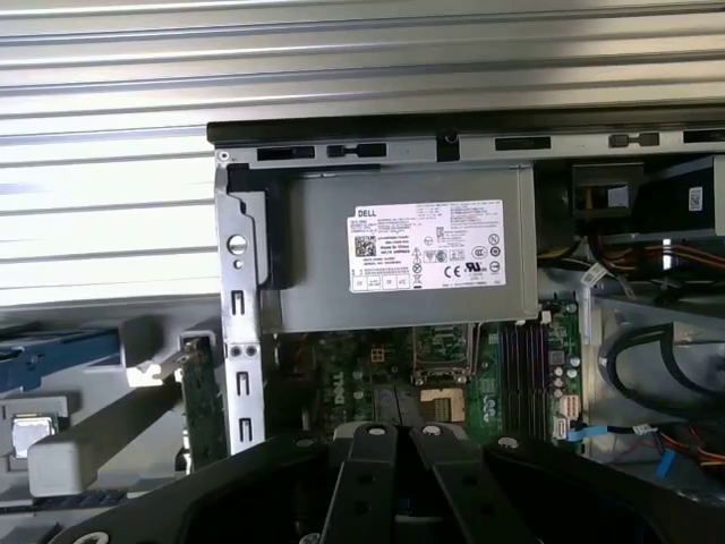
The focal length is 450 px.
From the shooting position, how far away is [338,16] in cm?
36.7

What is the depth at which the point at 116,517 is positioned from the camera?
81 mm

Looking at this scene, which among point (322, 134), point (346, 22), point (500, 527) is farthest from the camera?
point (346, 22)

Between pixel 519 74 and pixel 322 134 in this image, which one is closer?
pixel 322 134

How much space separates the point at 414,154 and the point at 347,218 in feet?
0.144

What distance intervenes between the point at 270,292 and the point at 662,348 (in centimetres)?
32.9

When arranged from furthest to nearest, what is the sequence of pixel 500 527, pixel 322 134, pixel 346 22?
pixel 346 22 → pixel 322 134 → pixel 500 527

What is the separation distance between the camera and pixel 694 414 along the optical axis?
37.9 cm

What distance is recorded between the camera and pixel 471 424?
1.213 ft

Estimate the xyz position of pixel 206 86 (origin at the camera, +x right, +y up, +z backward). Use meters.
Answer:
(-0.130, 0.158, -0.369)

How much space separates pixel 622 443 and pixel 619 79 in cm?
31.2

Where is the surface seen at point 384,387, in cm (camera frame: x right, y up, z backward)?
(1.7, -8.9, -36.1)

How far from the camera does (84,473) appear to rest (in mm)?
242

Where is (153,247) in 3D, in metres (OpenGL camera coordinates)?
(-0.177, 0.025, -0.375)

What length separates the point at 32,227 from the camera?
0.373 m

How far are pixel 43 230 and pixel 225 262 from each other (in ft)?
0.878

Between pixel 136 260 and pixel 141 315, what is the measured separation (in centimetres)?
4.7

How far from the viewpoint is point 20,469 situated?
0.368 metres

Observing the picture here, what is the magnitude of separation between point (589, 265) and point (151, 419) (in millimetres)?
367

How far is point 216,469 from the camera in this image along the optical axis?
0.098 metres

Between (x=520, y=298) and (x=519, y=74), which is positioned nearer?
(x=520, y=298)

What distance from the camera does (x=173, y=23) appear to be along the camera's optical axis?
0.365 meters

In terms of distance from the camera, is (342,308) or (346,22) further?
(346,22)
